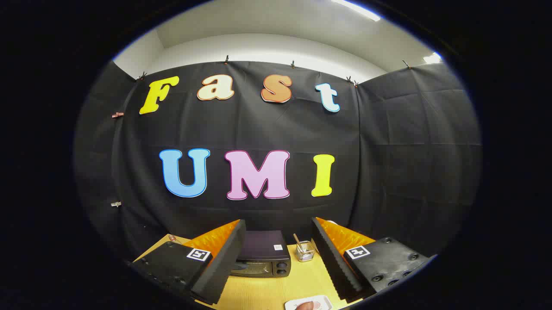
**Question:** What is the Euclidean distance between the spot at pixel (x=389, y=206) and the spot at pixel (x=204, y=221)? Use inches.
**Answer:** approximately 44.5 inches

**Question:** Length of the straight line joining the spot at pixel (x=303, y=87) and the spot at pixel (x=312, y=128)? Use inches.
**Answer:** approximately 12.6 inches

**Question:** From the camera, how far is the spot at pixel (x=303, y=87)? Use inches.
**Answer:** approximately 30.1 inches

